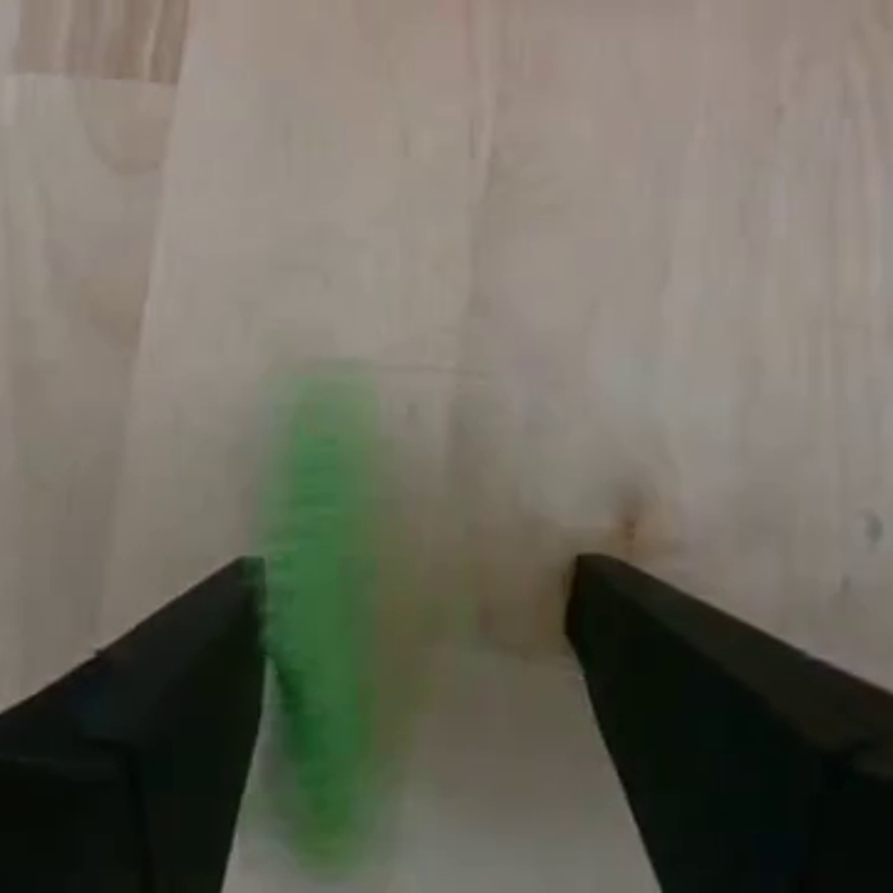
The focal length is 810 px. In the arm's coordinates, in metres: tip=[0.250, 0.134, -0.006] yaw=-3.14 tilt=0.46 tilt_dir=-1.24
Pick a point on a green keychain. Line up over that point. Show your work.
Green keychain: at (326, 537)
Where the gripper would land: (422, 590)
Error right in the picture ≈ -0.012 m
Error up in the picture ≈ 0.007 m
Picture right, in the arm's axes = (cos(yaw), sin(yaw)) = (cos(-3.14), sin(-3.14)) = (-1.000, -0.002)
Picture up, in the arm's axes = (-sin(yaw), cos(yaw)) = (0.002, -1.000)
Move = error right × picture right + error up × picture up = -0.012 × (-1.000, -0.002) + 0.007 × (0.002, -1.000) = (0.012, -0.007) m
New position = tip + move = (0.250, 0.134) + (0.012, -0.007) = (0.262, 0.127) m
Length of the move = √(0.012² + (-0.007)²) = 0.014 m
Lined up already (within 0.02 m)? 0.014 < 0.02, so yes
